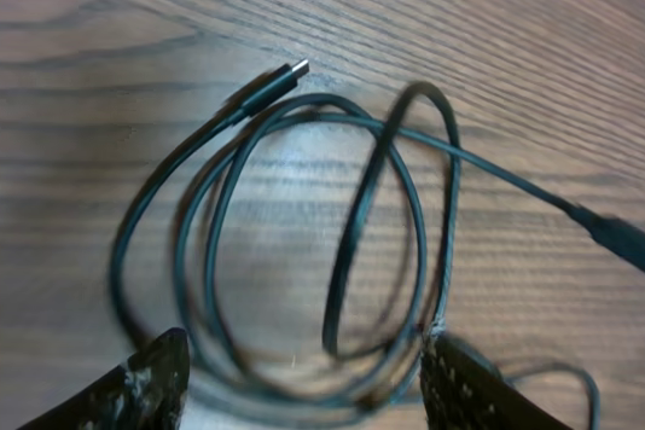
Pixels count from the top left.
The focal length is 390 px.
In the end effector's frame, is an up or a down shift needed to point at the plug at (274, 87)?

Move up.

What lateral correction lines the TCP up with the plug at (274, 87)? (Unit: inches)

It's 0.6 in to the left.

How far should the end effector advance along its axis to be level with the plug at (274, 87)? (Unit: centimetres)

About 9.1 cm, forward only.

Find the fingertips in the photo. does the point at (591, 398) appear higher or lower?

In the photo, the point at (591, 398) appears lower than the fingertips.

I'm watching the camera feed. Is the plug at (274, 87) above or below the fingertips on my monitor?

In the photo, the plug at (274, 87) is above the fingertips.

